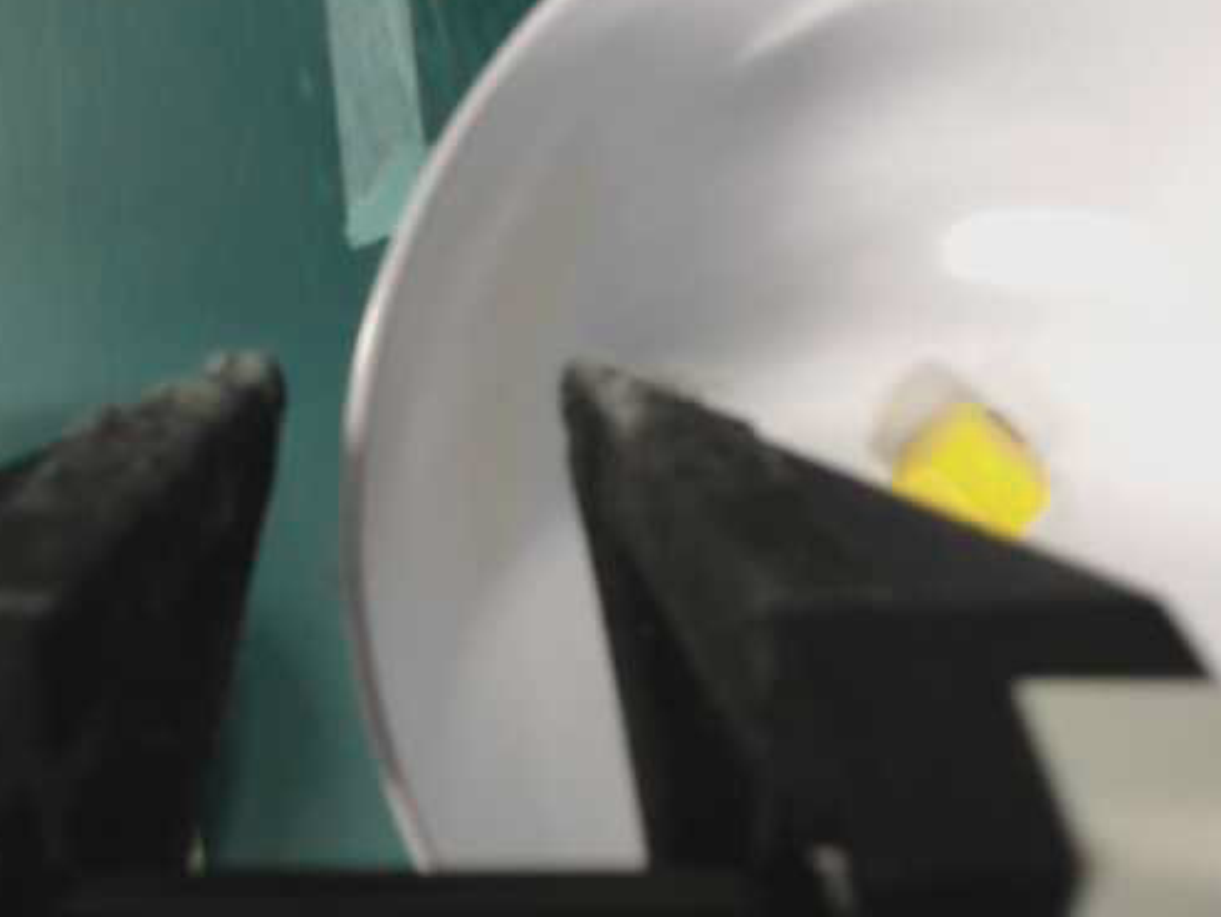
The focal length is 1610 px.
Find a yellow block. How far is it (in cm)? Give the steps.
Location: (965, 465)
Opposite edges: (914, 438), (1045, 494)
Size in pixels = sqrt((1045 - 914)^2 + (494 - 438)^2) = 142 px
Real size: about 1.8 cm
Distance from the camera = focal length * real size / size in pixels = 1610 * 1.8 / 142 = 20.4 cm
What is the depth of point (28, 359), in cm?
22.3
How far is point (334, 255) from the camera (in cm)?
22.2
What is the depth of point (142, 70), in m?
0.223
